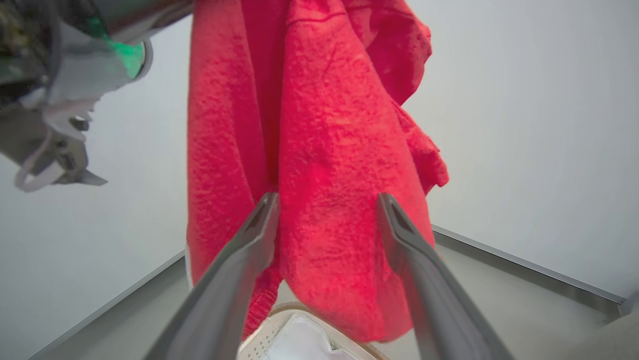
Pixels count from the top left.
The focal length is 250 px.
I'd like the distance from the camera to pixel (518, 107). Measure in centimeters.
That's 44.4 centimeters.
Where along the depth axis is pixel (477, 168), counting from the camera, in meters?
0.533 meters from the camera.
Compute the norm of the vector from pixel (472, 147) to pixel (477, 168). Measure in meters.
I get 0.049 meters.
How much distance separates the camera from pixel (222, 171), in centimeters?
Around 10.7 centimeters.
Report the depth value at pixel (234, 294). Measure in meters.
0.068 meters from the camera.
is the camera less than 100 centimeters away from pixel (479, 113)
yep
